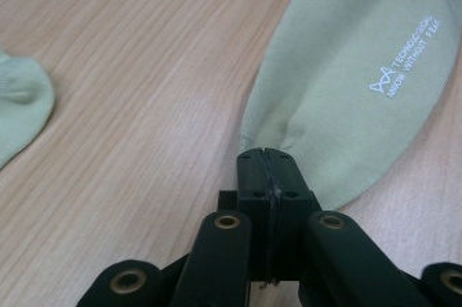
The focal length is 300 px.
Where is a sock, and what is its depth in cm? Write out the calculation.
Pixel: (359, 61)
Edges: (269, 45), (426, 115)
Apparent span = sqrt((426 - 269)^2 + (115 - 45)^2) = 172 px
Actual span: about 7.0 cm
Distance = focal length * actual span / apparent span = 300 * 7.0 / 172 = 12.2 cm
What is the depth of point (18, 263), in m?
0.11
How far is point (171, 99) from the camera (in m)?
0.14
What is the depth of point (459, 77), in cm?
13.5
